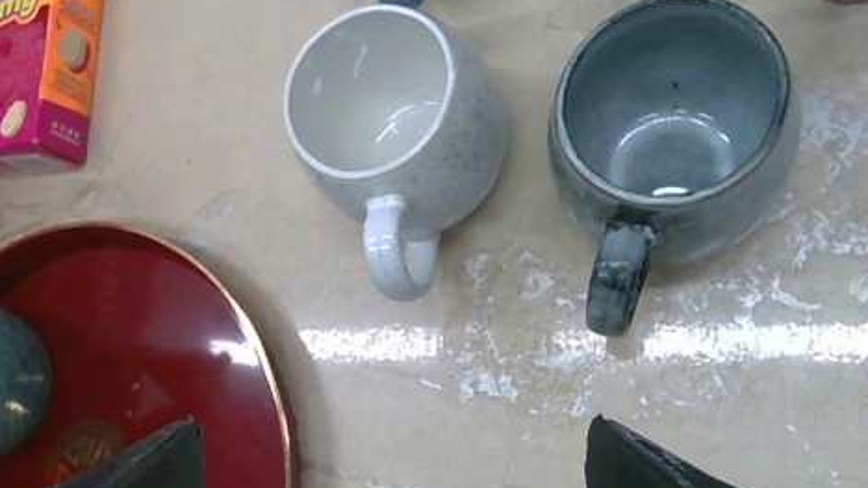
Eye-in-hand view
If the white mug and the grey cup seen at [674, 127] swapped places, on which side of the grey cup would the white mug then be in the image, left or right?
right
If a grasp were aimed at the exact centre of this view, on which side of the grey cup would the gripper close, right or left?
left
